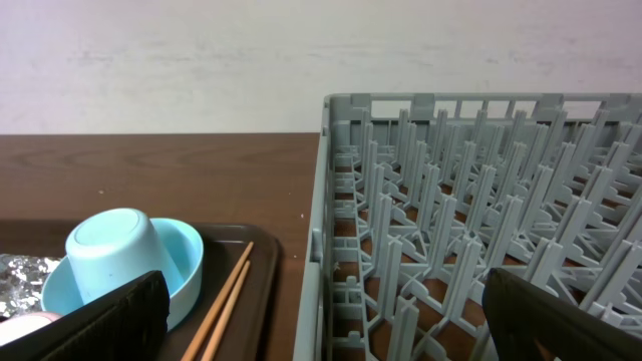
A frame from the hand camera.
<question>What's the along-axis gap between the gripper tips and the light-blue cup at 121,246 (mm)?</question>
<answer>122 millimetres</answer>
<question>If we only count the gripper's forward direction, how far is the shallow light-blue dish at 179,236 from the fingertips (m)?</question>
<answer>0.187 metres</answer>
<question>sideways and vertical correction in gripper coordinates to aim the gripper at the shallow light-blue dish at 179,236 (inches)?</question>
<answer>5.3 inches to the left; 4.2 inches down</answer>
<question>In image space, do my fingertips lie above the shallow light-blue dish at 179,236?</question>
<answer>no</answer>
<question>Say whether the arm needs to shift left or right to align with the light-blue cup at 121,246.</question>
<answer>left</answer>
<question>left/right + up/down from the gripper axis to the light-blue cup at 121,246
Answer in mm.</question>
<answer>144 millimetres to the left; 71 millimetres down</answer>
